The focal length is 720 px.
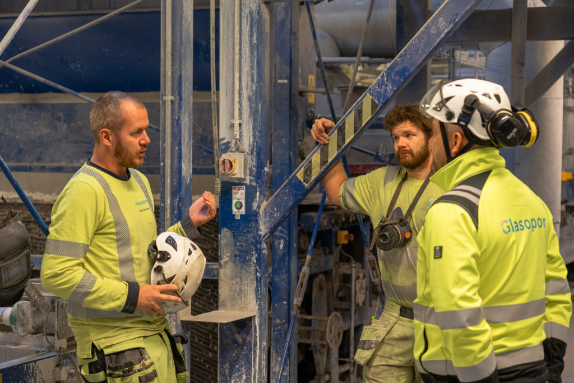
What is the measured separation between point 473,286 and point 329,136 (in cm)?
144

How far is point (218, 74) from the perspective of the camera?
5668mm

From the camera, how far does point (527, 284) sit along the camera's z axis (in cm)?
247

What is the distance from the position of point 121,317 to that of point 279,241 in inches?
68.2

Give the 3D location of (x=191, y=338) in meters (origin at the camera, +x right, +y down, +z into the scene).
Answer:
(-0.72, 1.11, 5.40)

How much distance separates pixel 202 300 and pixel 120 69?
7.34ft

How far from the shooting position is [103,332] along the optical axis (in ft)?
9.63

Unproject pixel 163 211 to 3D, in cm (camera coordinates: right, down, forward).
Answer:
(-72, 12, 421)

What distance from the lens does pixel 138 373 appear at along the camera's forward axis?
2.90 m

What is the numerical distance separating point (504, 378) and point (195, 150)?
4022 millimetres

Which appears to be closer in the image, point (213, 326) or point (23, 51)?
point (213, 326)

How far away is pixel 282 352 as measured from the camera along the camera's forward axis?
14.8ft

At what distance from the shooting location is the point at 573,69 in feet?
33.0

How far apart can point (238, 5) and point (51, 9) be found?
312 cm

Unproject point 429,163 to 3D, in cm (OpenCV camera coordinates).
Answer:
(72, -14, 363)

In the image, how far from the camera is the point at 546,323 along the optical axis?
2785mm

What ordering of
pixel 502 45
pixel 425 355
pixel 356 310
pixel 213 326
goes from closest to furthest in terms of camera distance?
pixel 425 355 < pixel 213 326 < pixel 356 310 < pixel 502 45

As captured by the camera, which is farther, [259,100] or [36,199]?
[36,199]

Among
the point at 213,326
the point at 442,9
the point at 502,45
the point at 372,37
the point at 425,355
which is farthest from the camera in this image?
the point at 502,45

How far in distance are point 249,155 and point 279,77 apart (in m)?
0.77

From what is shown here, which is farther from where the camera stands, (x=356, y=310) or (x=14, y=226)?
(x=356, y=310)

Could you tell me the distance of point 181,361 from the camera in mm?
3227

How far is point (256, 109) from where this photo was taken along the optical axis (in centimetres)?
369
